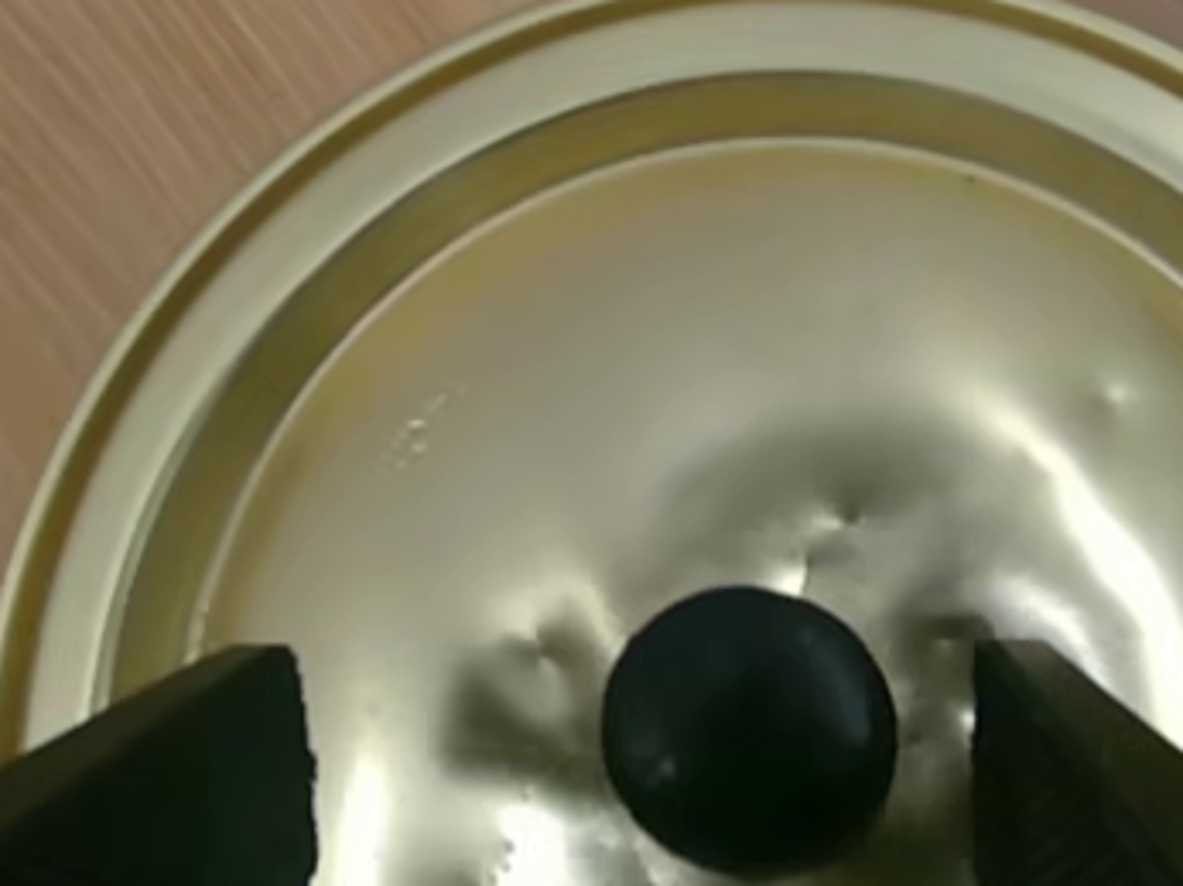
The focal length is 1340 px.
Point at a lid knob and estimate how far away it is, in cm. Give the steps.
Pixel: (750, 730)
Edge pixels: (601, 699), (895, 766)
Size in the image = sqrt((895 - 601)^2 + (766 - 699)^2) = 302 px
Actual size: about 2.6 cm
Distance from the camera = focal length * actual size / size in the image = 1340 * 2.6 / 302 = 11.5 cm
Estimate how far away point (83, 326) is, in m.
0.226
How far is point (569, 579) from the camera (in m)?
0.137
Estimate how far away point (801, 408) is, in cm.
14.0
